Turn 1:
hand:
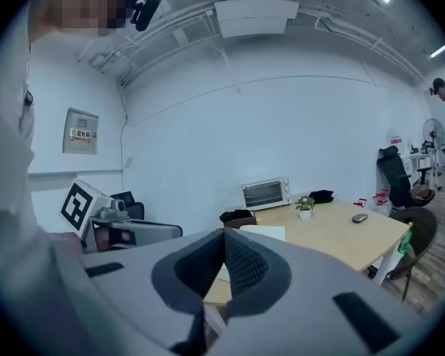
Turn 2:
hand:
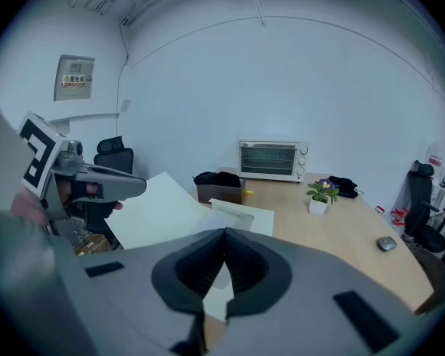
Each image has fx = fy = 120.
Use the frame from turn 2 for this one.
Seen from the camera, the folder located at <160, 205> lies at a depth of 0.408 m.
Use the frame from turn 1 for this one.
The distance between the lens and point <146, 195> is 1.453 m.
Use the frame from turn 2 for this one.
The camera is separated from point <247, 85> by 0.726 m.
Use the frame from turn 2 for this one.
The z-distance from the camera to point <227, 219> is 0.411 m.
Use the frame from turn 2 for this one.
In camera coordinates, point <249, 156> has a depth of 0.687 m.
